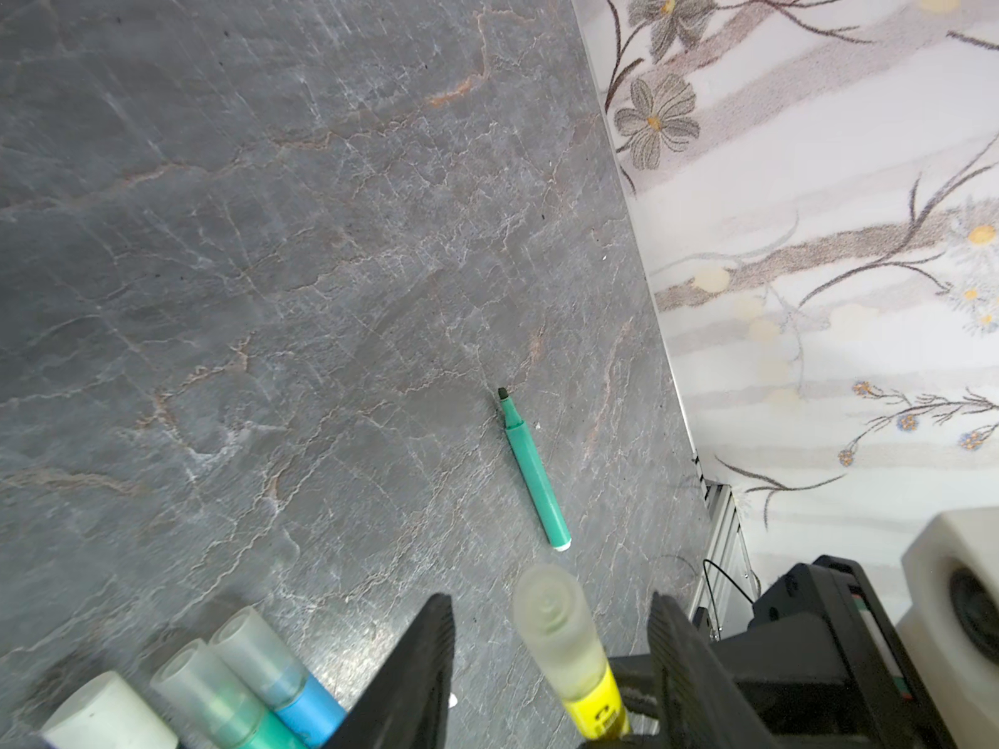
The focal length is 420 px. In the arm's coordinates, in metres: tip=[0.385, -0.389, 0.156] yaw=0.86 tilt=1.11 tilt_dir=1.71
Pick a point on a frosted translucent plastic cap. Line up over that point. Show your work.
Frosted translucent plastic cap: at (245, 640)
Going straight down, the gripper lands at: (277, 563)
Gap right in the picture ≈ -0.011 m
Gap up in the picture ≈ -0.023 m
Picture right, in the arm's axes = (cos(yaw), sin(yaw)) = (cos(0.86), sin(0.86)) = (0.652, 0.758)
Picture up, in the arm's axes = (-sin(yaw), cos(yaw)) = (-0.758, 0.652)
Move = gap right × picture right + gap up × picture up = -0.011 × (0.652, 0.758) + (-0.023) × (-0.758, 0.652) = (0.010, -0.023) m
New position = tip + move = (0.385, -0.389) + (0.010, -0.023) = (0.395, -0.412) m
Length of the move = √(0.010² + (-0.023)²) = 0.025 m
Lined up before the move (within 0.02 m)? 0.025 ≥ 0.02, so no
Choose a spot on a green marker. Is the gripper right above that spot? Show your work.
Green marker: at (517, 432)
Going straight down, the gripper lands at: (277, 563)
Gap right in the picture ≈ 0.130 m
Gap up in the picture ≈ 0.064 m
Picture right, in the arm's axes = (cos(yaw), sin(yaw)) = (cos(0.86), sin(0.86)) = (0.652, 0.758)
Picture up, in the arm's axes = (-sin(yaw), cos(yaw)) = (-0.758, 0.652)
Move = gap right × picture right + gap up × picture up = 0.130 × (0.652, 0.758) + 0.064 × (-0.758, 0.652) = (0.036, 0.140) m
New position = tip + move = (0.385, -0.389) + (0.036, 0.140) = (0.421, -0.249) m
Length of the move = √(0.036² + 0.140²) = 0.145 m
Lined up (within 0.02 m)? 0.145 ≥ 0.02, so no
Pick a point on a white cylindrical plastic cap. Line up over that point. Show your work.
White cylindrical plastic cap: at (104, 719)
Going straight down, the gripper lands at: (277, 563)
Gap right in the picture ≈ -0.045 m
Gap up in the picture ≈ -0.034 m
Picture right, in the arm's axes = (cos(yaw), sin(yaw)) = (cos(0.86), sin(0.86)) = (0.652, 0.758)
Picture up, in the arm's axes = (-sin(yaw), cos(yaw)) = (-0.758, 0.652)
Move = gap right × picture right + gap up × picture up = -0.045 × (0.652, 0.758) + (-0.034) × (-0.758, 0.652) = (-0.004, -0.056) m
New position = tip + move = (0.385, -0.389) + (-0.004, -0.056) = (0.381, -0.445) m
Length of the move = √((-0.004)² + (-0.056)²) = 0.056 m
Lined up before the move (within 0.02 m)? 0.056 ≥ 0.02, so no
